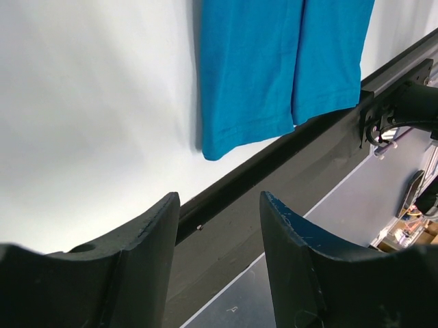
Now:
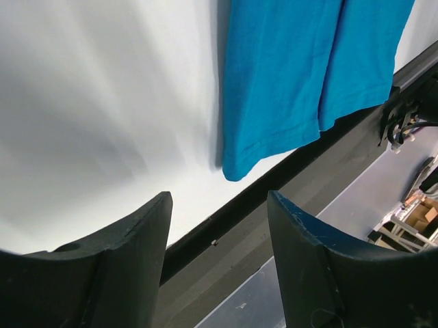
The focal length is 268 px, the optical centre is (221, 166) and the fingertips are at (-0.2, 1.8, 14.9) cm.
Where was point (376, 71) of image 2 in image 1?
[344, 76]
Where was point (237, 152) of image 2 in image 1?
[213, 131]
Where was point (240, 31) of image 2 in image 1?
[210, 19]
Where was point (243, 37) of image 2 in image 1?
[213, 25]
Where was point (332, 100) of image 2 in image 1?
[304, 97]
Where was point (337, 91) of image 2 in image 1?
[308, 89]
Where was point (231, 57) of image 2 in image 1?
[204, 41]
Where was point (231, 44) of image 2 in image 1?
[204, 30]
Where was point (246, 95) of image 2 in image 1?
[219, 78]
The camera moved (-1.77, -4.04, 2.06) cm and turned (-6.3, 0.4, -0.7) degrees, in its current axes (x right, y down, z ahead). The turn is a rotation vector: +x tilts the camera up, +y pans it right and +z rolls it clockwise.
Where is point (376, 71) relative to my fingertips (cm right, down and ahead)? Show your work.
In image 1: (344, 76)
Lens distortion: small
Corrected for the turn = (344, 76) rotated by (6.3, -0.4, 0.7) degrees = (348, 44)
Parallax in x = 348 - 376 = -28 px
Pixels from centre = 348 - 221 = 127 px
Depth = (focal length * move right - pixels from centre * move ahead) / parallax = (268 * (-1.77) - 127 * 2.06) / (-28) = (-474.36 - 261.62) / (-28) = -735.98 / (-28) = 26.3 cm
Right of the camera ≈ 15.4 cm
Down from the camera ≈ -9.4 cm
Offset = (right, down, depth) - fingertips = (15.4, -9.4, 26.3) - (-0.2, 1.8, 14.9) = (15.6, -11.2, 11.4) cm
Between the fingers? no
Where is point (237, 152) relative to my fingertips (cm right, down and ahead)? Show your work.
In image 1: (213, 131)
Lens distortion: small
Corrected for the turn = (213, 131) rotated by (6.3, -0.4, 0.7) degrees = (212, 100)
Parallax in y = 100 - 152 = -52 px
Pixels from centre = 100 - 166 = -66 px
Depth = (focal length * move down - pixels from centre * move ahead) / parallax = (268 * (-4.04) - (-66) * 2.06) / (-52) = (-1082.72 - (-135.96)) / (-52) = -946.76 / (-52) = 18.2 cm
Right of the camera = (x - centre x) * depth / focal length = (237 - 221) * 18.2 / 268 = 1.1 cm
Down from the camera = (y - centre y) * depth / focal length = (152 - 166) * 18.2 / 268 = -1.0 cm
Offset = (right, down, depth) - fingertips = (1.1, -1.0, 18.2) - (-0.2, 1.8, 14.9) = (1.3, -2.8, 3.3) cm
Between the fingers? no
